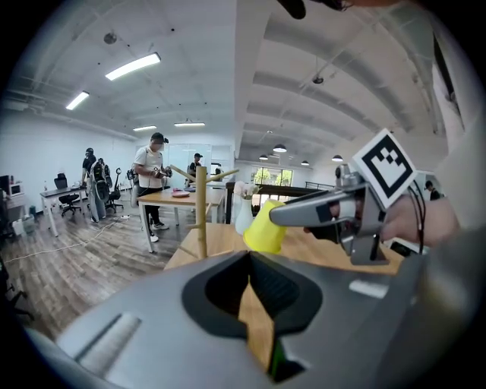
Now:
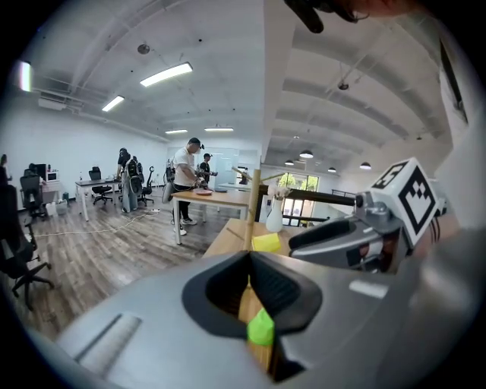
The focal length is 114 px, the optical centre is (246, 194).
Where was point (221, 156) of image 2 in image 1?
[193, 153]
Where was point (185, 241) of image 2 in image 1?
[158, 248]
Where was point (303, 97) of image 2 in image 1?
[276, 91]
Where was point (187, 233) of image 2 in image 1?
[160, 239]
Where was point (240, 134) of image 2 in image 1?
[212, 129]
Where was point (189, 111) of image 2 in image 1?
[158, 106]
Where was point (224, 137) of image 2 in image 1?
[196, 133]
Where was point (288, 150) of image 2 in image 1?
[261, 144]
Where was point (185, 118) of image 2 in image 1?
[154, 113]
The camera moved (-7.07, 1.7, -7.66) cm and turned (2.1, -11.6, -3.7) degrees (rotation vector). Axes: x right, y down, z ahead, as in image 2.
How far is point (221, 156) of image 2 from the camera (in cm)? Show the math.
Same point in image 1: (193, 153)
Lens distortion: small
Without the rotation = (193, 153) rotated by (-2.1, 11.6, 3.7) degrees = (222, 158)
Disparity in y = 158 − 156 = 2 px, too small to triangulate
Depth by eye ≈ 523.0 cm
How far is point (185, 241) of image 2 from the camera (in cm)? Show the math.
Same point in image 1: (158, 248)
Lens distortion: too large to triangulate
Depth by eye ≈ 159.0 cm
